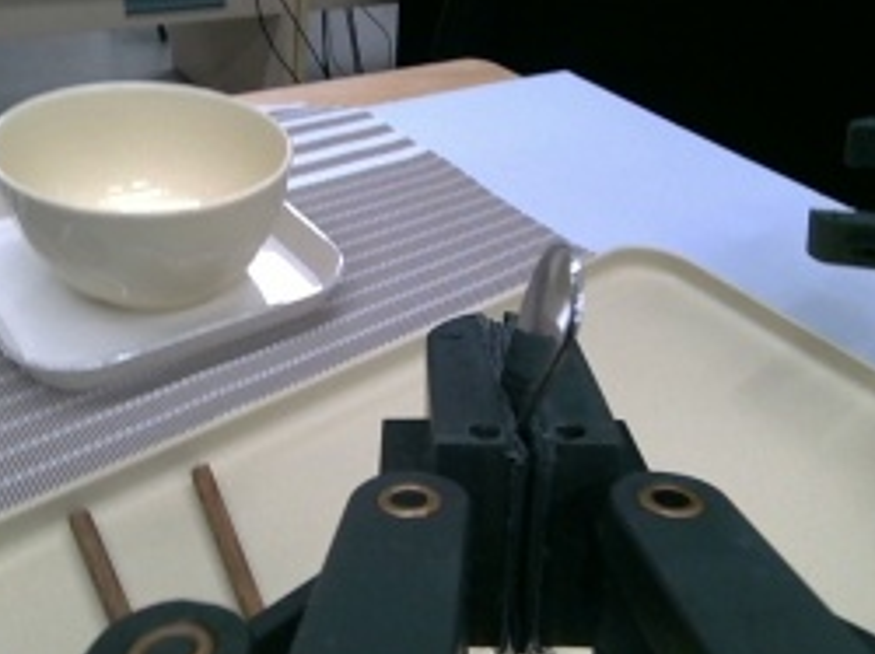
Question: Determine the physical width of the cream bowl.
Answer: About 10.3 cm

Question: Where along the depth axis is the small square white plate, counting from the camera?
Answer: About 31.0 cm

